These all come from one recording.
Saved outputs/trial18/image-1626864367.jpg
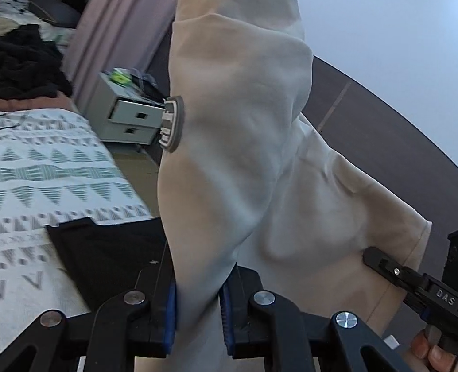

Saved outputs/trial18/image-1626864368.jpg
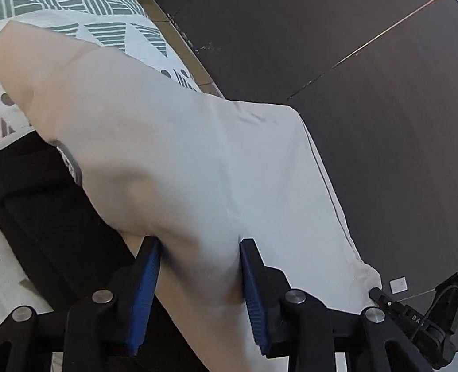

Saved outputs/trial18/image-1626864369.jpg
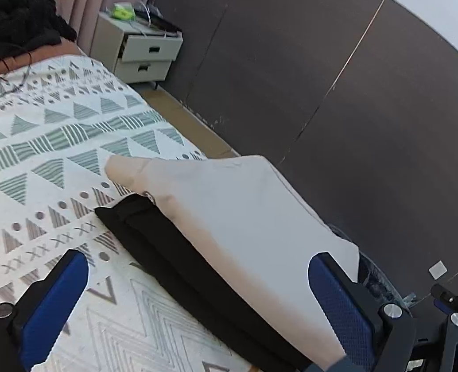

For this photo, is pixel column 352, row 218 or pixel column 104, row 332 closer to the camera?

Pixel column 104, row 332.

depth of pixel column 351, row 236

About 131.4 cm.

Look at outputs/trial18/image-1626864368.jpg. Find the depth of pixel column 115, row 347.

About 6.2 cm.

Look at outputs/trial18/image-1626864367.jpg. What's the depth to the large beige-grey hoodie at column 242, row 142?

About 8.3 cm.

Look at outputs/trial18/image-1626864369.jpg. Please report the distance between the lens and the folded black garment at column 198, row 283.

About 34.2 cm.

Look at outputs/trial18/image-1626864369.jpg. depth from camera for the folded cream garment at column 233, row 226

About 34.3 cm.

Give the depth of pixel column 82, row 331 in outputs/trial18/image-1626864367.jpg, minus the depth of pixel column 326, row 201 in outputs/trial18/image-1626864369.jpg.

-128.8 cm.

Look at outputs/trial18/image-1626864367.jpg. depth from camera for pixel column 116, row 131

About 152.3 cm.

